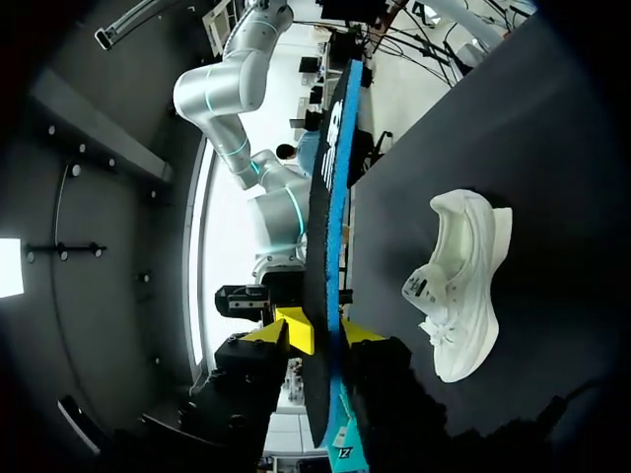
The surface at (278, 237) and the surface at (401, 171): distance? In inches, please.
The distance is about 15.5in.

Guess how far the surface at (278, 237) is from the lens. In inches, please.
It's 14.7in away.

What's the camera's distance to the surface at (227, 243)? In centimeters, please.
Around 311.0cm.

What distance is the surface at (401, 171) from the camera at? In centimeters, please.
I'd estimate 52.5cm.

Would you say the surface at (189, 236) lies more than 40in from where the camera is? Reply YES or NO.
YES.

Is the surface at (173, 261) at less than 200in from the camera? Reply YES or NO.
YES.

